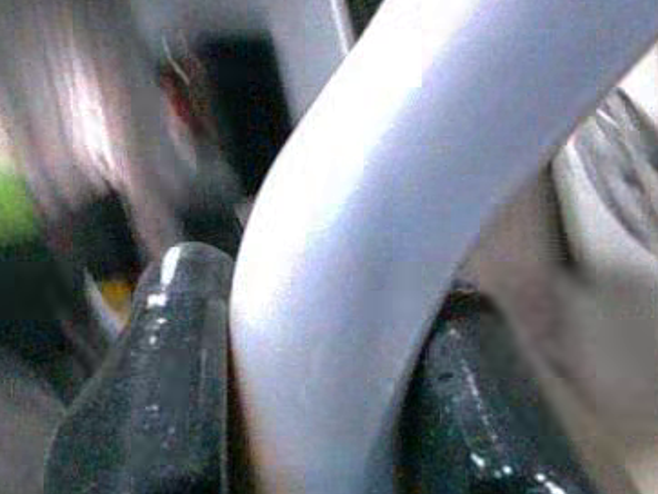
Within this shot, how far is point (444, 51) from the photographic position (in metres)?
0.066

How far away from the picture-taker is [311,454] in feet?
0.231

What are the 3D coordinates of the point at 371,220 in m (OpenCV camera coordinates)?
(0.004, -0.002, 0.067)

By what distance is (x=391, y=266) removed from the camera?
0.068 m

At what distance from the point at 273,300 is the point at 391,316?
1.1cm

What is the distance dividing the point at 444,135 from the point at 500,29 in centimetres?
1.0

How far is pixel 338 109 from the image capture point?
0.231ft

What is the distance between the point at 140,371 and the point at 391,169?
0.028 meters

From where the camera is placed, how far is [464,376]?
0.066m

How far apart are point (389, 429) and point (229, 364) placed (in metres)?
0.016

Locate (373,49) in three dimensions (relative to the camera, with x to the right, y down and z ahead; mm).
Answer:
(4, -19, 71)

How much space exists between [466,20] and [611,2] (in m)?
0.013

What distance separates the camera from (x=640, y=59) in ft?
0.229

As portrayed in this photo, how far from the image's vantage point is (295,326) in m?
0.069

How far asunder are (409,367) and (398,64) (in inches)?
1.10

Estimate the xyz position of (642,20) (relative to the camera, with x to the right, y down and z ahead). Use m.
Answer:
(0.027, -0.020, 0.067)

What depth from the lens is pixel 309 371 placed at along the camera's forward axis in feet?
0.226

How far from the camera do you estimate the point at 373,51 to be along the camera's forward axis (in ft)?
0.232
